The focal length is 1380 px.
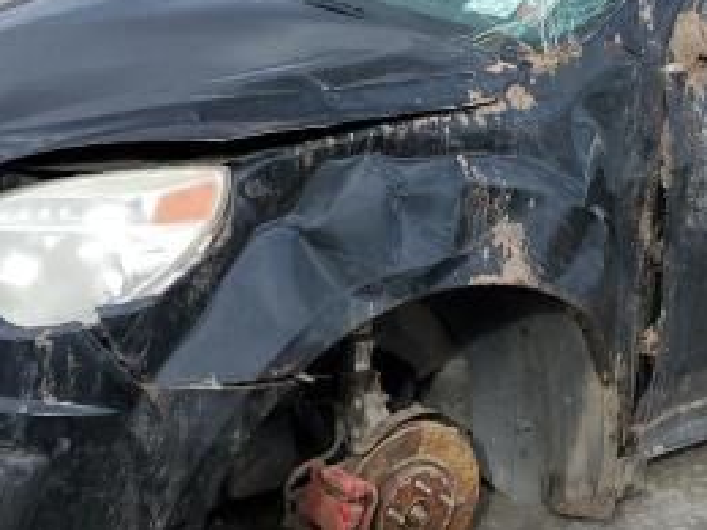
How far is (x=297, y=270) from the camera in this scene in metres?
2.53

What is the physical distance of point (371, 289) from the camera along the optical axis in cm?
261

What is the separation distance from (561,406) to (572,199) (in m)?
0.54

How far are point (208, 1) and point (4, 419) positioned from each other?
3.98ft

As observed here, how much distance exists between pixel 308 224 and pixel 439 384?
81 centimetres

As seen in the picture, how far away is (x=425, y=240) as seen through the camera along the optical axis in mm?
2672

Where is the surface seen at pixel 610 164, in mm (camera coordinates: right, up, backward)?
(552, 217, -2925)

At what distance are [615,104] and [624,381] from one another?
0.65 m

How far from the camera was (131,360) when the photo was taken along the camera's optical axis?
2424 millimetres

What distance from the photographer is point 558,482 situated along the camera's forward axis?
3234 mm

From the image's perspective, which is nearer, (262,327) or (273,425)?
(262,327)

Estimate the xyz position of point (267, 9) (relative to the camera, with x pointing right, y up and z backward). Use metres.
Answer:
(-0.19, 0.58, -3.16)

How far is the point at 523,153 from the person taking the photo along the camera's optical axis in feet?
9.26

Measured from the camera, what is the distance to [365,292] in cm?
260

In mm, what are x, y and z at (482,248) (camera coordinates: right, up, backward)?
(259, 33, -2748)

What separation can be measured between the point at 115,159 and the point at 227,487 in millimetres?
726

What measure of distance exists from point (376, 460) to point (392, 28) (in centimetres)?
94

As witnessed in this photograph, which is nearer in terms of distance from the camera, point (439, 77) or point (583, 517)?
point (439, 77)

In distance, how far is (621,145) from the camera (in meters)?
2.94

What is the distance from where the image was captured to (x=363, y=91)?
268 centimetres

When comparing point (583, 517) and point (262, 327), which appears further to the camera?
point (583, 517)
